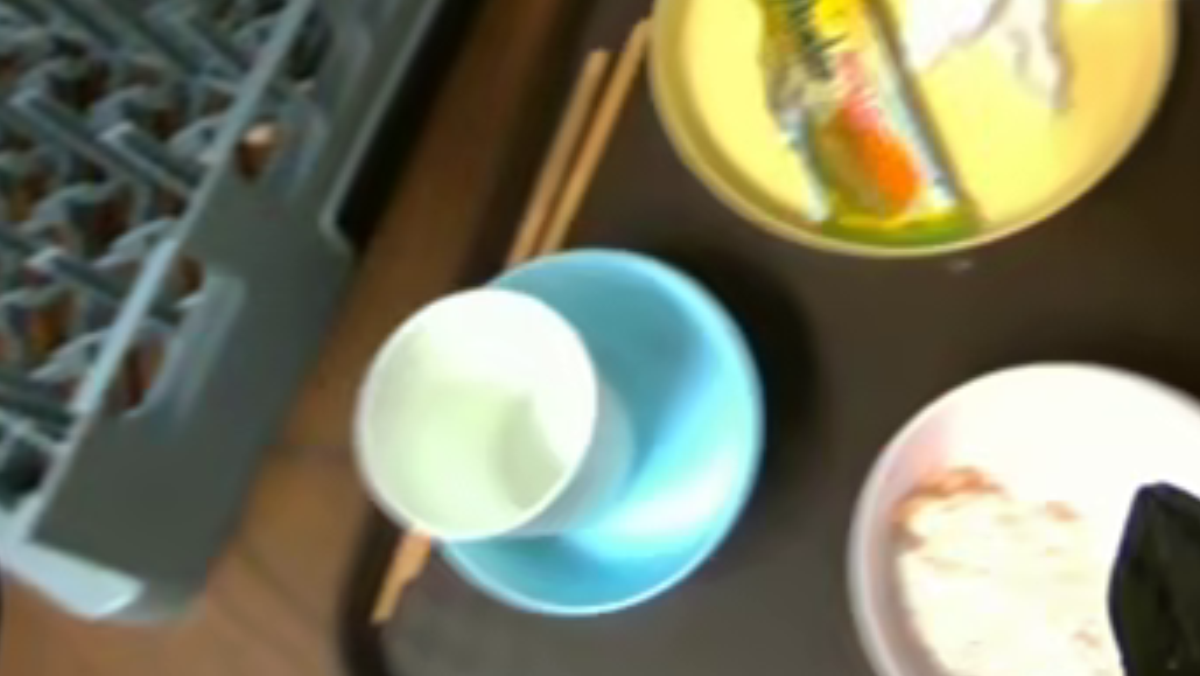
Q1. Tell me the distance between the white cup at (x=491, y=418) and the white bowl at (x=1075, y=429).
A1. Looks like 173 millimetres.

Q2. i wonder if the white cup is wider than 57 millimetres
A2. yes

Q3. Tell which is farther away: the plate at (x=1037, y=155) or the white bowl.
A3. The plate is further away.

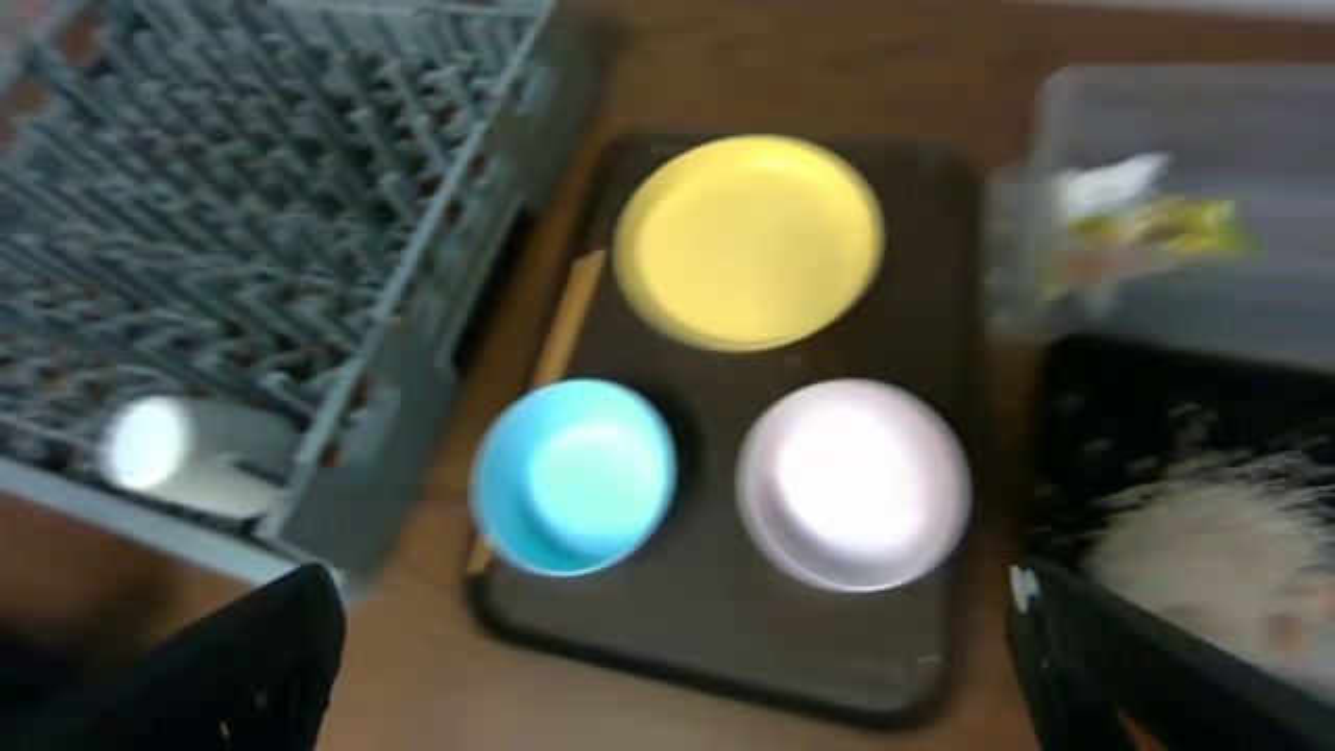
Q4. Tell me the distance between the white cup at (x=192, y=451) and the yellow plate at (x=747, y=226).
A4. Looks like 390 millimetres.

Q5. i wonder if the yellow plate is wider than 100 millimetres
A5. yes

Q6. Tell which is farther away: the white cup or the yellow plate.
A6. The yellow plate is further away.

